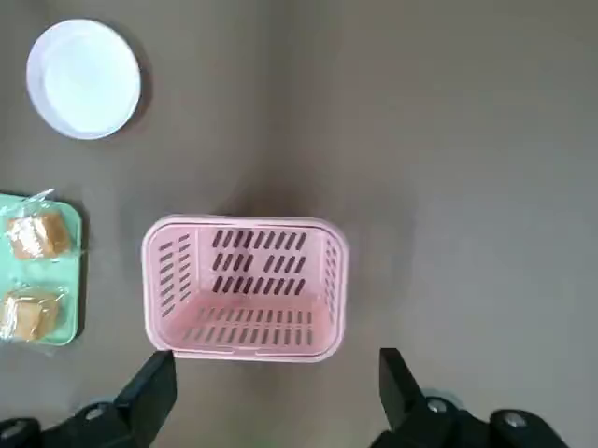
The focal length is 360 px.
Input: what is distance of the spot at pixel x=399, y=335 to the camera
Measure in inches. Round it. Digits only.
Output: 25
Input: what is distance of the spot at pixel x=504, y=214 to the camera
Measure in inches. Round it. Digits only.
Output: 24
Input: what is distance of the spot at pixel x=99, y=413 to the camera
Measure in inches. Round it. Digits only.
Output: 4
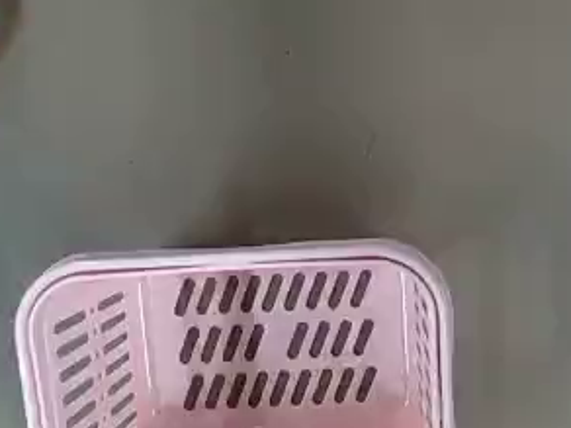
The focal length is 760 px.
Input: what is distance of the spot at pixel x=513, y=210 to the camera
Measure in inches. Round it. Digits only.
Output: 23
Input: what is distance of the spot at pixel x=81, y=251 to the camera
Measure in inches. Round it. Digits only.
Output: 26
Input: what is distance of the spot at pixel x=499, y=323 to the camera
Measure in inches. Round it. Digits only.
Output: 24
